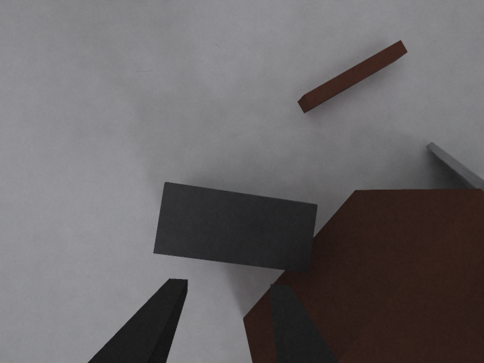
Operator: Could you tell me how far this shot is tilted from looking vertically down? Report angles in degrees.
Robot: 5
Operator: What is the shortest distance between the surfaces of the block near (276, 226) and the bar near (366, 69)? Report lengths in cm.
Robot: 5.7
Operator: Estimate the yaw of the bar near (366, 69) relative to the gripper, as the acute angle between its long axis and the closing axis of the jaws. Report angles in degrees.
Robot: 34
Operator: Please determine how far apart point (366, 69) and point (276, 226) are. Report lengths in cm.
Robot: 11.7
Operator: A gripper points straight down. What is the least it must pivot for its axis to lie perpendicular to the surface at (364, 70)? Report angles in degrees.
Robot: 0
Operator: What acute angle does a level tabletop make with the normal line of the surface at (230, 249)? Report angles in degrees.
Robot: 90
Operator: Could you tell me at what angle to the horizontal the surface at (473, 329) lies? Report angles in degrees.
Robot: 0
